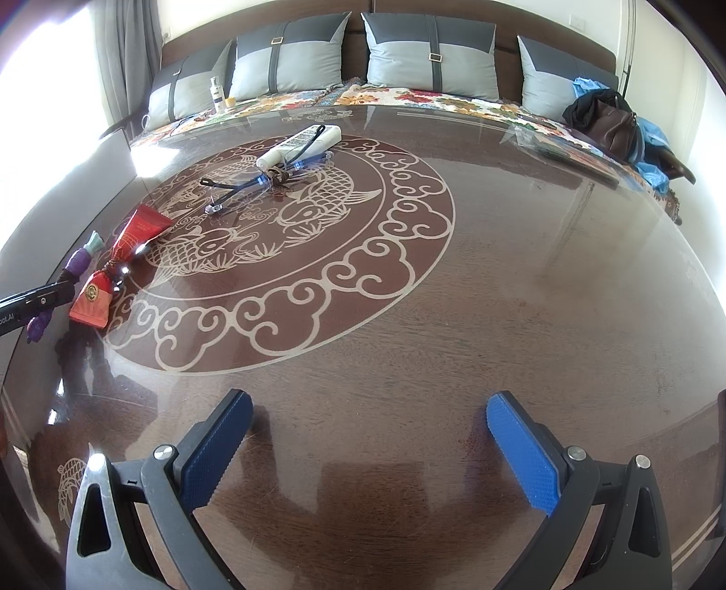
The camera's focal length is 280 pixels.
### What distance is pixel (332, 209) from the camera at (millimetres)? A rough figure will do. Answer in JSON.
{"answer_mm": 200}

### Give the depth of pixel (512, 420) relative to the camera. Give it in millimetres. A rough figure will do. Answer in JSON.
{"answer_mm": 87}

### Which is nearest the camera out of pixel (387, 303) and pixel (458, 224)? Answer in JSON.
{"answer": "pixel (387, 303)"}

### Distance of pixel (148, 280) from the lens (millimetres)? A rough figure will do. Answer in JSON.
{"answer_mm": 165}

